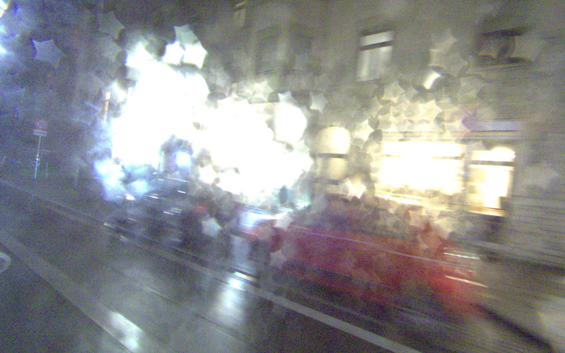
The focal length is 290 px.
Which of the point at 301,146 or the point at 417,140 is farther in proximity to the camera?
the point at 301,146

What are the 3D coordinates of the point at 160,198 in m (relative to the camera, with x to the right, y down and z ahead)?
(-2.96, 0.33, 6.97)

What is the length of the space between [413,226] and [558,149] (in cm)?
663

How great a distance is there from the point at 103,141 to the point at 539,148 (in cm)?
2777

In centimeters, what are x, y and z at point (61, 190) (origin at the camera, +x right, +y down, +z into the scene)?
(-1037, 28, 1353)

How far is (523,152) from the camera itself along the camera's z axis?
304 inches

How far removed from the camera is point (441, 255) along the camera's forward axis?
3336 mm

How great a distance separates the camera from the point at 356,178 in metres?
10.5

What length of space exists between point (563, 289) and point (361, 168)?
6.07 meters

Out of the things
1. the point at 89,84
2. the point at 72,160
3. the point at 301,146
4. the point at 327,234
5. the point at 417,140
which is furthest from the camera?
the point at 89,84

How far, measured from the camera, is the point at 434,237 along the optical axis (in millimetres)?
3482

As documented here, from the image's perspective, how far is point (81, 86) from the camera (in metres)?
28.7

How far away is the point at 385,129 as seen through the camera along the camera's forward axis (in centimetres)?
995

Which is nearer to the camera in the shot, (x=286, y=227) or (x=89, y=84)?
(x=286, y=227)

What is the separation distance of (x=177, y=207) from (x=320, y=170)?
22.8ft

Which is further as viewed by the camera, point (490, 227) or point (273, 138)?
point (273, 138)

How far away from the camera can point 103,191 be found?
1416 cm

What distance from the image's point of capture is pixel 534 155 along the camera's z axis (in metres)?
7.58

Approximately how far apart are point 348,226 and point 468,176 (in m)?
2.94

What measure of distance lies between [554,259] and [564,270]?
0.32 meters

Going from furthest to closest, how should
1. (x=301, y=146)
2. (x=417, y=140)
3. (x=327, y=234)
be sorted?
(x=301, y=146)
(x=417, y=140)
(x=327, y=234)

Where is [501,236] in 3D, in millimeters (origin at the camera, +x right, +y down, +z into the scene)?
(5889, 1367, 7861)

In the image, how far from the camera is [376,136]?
1012 cm
